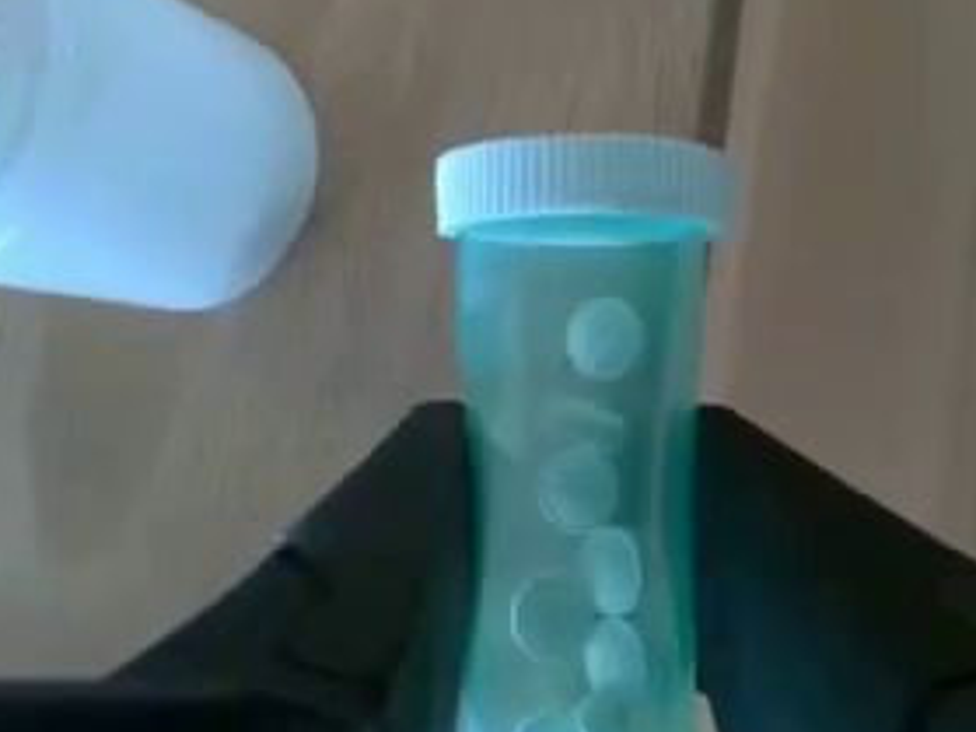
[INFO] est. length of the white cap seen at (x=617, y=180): 24 mm
